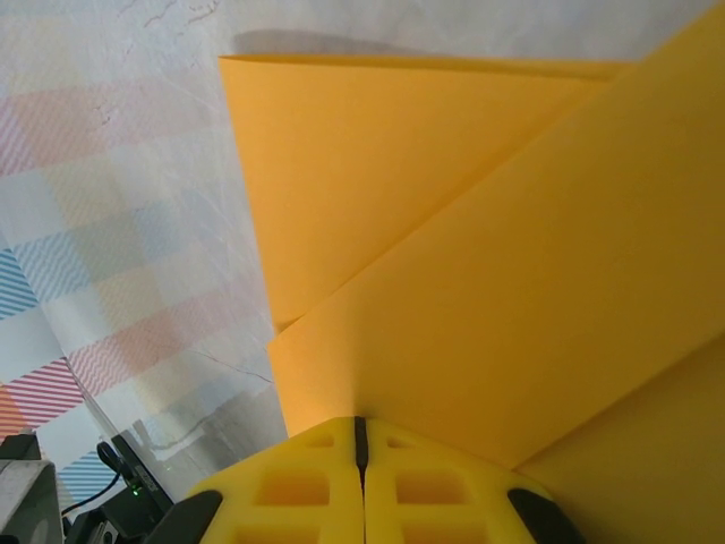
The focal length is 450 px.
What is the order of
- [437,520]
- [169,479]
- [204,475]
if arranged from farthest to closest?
1. [169,479]
2. [204,475]
3. [437,520]

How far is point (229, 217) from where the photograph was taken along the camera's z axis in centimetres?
9.9

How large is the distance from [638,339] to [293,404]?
8.2 cm

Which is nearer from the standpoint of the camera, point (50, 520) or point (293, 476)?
point (293, 476)

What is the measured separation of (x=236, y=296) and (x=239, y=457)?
0.308ft

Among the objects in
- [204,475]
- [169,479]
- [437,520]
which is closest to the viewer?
[437,520]

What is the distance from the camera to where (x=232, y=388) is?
14.7cm

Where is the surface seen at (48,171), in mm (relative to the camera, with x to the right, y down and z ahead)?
(-150, -49, 213)

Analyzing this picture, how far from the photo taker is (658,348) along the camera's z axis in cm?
4.5

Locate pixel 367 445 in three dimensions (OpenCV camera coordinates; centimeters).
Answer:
(0.2, 2.9, 7.6)

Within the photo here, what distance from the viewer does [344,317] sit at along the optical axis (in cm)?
8.0

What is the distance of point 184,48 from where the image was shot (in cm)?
8.4

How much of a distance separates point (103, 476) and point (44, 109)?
27.04 inches

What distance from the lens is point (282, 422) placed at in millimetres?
128

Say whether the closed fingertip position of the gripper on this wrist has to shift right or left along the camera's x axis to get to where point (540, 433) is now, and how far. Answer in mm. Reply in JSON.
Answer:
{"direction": "right", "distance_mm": 23}

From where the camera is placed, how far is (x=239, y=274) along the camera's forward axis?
10.8 centimetres

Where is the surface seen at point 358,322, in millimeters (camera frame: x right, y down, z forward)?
(0, 8, 77)

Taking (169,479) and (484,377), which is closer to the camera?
(484,377)

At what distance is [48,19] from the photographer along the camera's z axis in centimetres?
13.0

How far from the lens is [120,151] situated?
5.16 inches

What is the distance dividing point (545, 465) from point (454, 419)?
0.048 feet

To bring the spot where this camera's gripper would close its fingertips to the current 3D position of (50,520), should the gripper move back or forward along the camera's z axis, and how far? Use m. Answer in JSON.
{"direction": "forward", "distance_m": 0.046}

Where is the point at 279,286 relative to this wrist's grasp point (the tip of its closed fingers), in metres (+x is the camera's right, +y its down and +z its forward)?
(-0.018, -0.032, 0.001)

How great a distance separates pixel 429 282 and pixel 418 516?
0.030 metres

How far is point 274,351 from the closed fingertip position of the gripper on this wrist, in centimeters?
3.0

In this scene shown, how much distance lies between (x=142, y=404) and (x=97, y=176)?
0.642 feet

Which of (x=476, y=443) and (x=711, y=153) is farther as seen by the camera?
(x=476, y=443)
